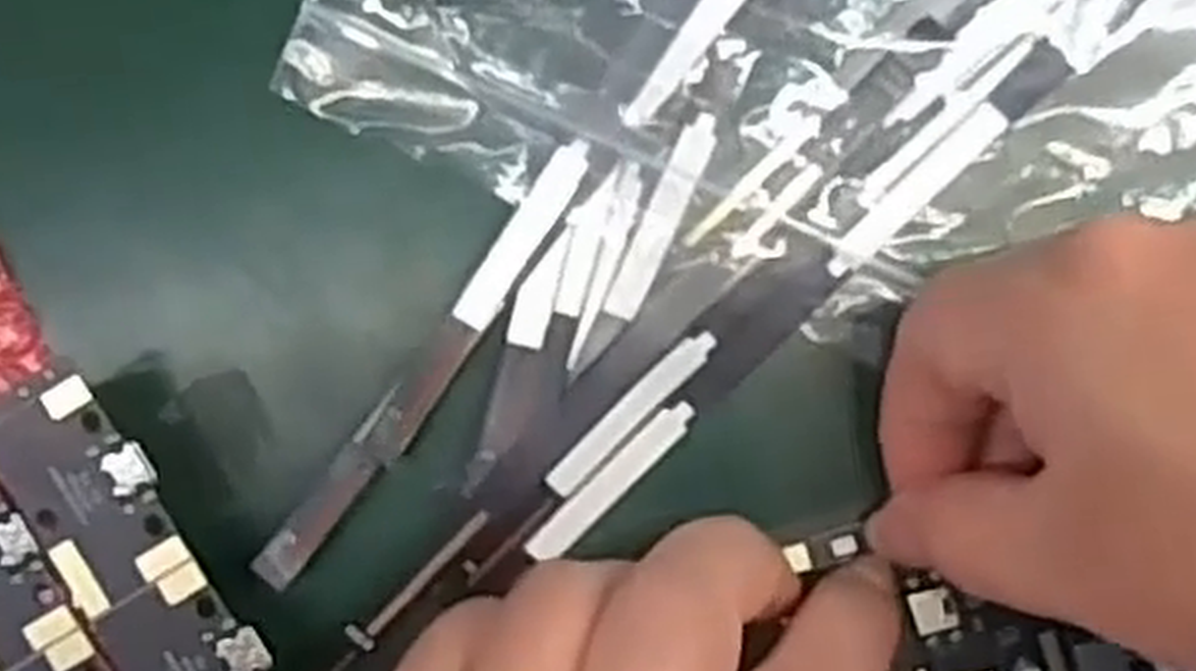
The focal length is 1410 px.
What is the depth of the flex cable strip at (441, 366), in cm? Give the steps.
Endpoints: (593, 149), (270, 586)
Actual span ≈ 9.4 cm
Span in pixels = sqrt((593 - 270)^2 + (586 - 149)^2) = 543 px
Distance from the camera = focal length * actual span / span in pixels = 1410 * 9.4 / 543 = 24.4 cm
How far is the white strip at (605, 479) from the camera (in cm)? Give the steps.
Endpoints: (533, 559), (689, 404)
Actual span ≈ 3.9 cm
Span in pixels = sqrt((689 - 533)^2 + (559 - 404)^2) = 220 px
Distance from the camera = focal length * actual span / span in pixels = 1410 * 3.9 / 220 = 25.0 cm
